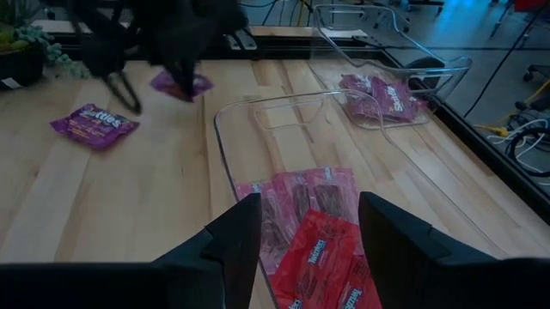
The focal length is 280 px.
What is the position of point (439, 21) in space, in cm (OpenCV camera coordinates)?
(211.1, -175.3, 360.9)

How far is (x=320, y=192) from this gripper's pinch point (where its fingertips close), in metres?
0.20

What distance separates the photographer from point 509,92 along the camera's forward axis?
95.82 inches

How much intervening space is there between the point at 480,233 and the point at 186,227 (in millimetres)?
321

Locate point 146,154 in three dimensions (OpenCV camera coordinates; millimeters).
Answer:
(-161, -2, 344)

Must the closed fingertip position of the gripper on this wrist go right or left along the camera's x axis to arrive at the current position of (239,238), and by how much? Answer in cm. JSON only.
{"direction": "left", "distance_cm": 2.0}

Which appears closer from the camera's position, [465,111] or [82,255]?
[82,255]

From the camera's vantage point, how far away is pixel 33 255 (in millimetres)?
244

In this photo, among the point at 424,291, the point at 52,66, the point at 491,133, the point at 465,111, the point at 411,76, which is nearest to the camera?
the point at 424,291

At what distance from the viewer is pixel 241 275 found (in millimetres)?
76

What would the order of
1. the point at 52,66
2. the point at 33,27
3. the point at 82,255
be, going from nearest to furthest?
1. the point at 82,255
2. the point at 33,27
3. the point at 52,66

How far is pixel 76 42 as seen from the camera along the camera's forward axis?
1.612 feet

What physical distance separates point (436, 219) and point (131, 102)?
1.444 ft

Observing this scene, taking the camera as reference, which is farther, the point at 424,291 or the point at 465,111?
the point at 465,111

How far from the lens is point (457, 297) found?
52 mm

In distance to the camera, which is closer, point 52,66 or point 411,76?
point 52,66

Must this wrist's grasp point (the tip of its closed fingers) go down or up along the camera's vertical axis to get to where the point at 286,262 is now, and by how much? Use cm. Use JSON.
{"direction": "down", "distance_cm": 7.5}

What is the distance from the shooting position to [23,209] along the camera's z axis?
0.900ft

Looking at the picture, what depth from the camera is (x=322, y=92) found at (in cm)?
49.6

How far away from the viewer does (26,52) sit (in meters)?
0.39

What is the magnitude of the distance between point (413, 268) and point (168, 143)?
13.58 inches

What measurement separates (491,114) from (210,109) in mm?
2451

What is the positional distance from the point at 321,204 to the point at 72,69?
0.45 m

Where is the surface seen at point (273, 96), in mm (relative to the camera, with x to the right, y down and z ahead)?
(-6, -100, 470)

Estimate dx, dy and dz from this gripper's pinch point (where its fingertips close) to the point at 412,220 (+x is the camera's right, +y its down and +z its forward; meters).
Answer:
(0.027, -0.001, -0.031)

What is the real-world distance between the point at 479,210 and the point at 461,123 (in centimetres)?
16.6

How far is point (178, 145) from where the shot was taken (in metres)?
0.36
